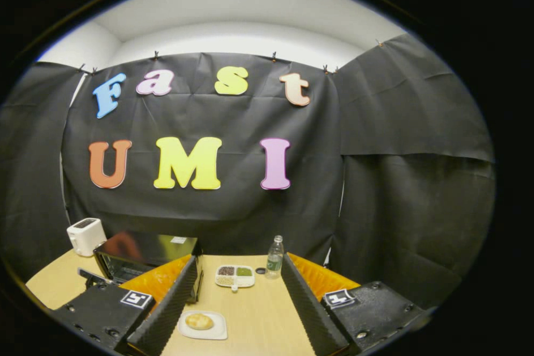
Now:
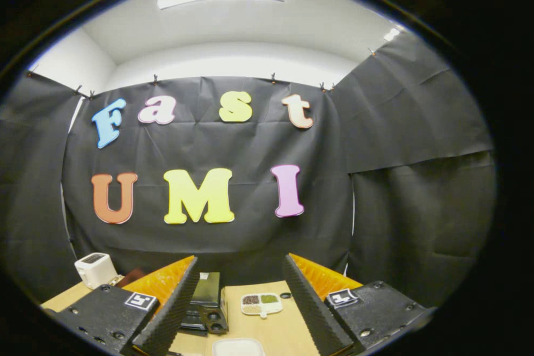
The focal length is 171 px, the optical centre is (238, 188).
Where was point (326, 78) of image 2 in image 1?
[329, 61]
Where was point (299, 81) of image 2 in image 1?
[300, 62]
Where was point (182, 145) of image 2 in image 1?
[176, 114]
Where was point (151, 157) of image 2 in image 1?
[146, 125]
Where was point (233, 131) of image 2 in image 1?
[227, 103]
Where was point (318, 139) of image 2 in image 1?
[313, 118]
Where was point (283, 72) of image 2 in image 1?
[285, 52]
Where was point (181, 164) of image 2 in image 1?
[173, 132]
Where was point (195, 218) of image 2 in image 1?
[182, 184]
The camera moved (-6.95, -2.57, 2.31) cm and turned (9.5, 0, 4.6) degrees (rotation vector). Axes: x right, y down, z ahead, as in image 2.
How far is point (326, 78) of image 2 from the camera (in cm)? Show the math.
Same point in image 1: (329, 61)
Lens distortion: too large to triangulate
Depth by eye ≈ 98.0 cm
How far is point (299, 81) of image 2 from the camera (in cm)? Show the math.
Same point in image 1: (300, 62)
Lens distortion: too large to triangulate
Depth by eye ≈ 94.5 cm
